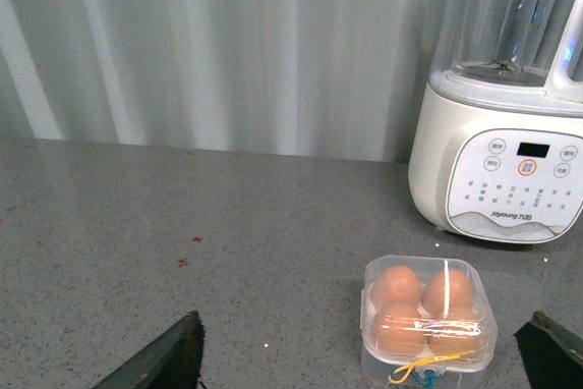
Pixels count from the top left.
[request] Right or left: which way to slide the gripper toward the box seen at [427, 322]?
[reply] right
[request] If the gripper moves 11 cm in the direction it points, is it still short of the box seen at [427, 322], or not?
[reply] yes
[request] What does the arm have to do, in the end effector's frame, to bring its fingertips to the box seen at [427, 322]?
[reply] right: 6.5 cm / down: 12.5 cm / forward: 14.4 cm
